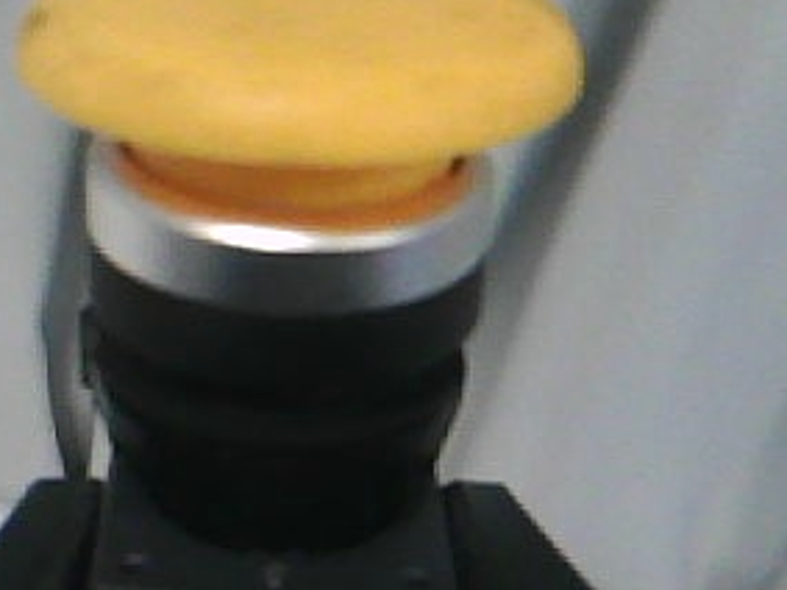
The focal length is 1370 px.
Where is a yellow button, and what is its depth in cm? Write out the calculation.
Position in the image: (340, 59)
Opposite edges: (19, 58), (578, 86)
Size in the image = √((578 - 19)² + (86 - 58)²) = 560 px
Actual size ≈ 3.7 cm
Depth = focal length × actual size / size in the image = 1370 × 3.7 / 560 = 9.1 cm
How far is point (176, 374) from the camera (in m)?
0.095
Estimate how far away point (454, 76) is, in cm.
8.5
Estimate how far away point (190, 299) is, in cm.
9.1
